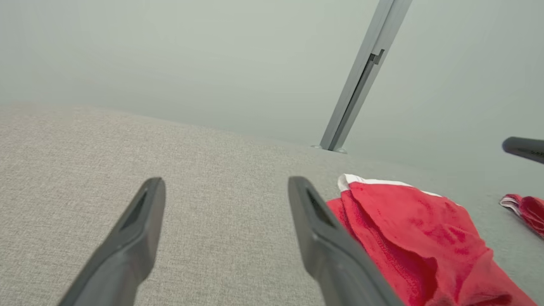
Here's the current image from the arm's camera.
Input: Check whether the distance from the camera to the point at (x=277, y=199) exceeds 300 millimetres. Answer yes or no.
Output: Yes.
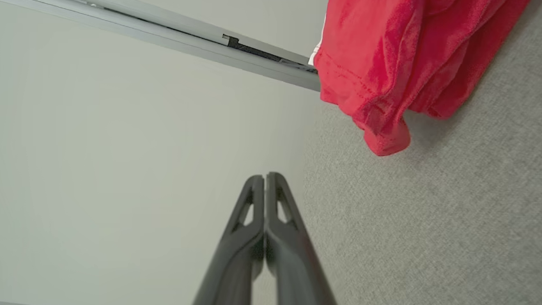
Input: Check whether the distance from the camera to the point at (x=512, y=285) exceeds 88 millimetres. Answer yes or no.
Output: Yes.
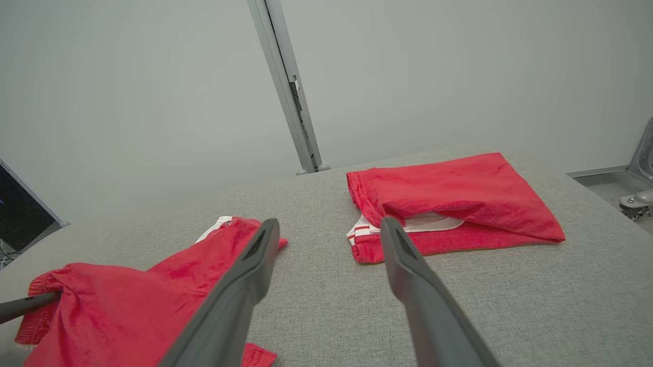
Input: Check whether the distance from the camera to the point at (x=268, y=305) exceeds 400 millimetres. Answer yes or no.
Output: No.
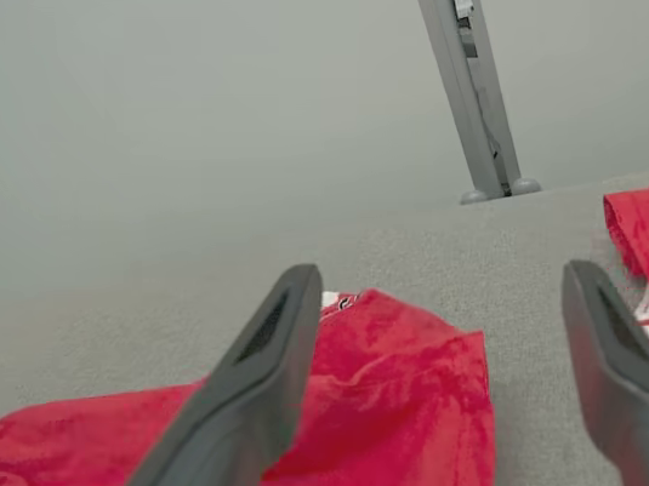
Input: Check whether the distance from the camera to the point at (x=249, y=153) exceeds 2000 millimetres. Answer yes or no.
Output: No.
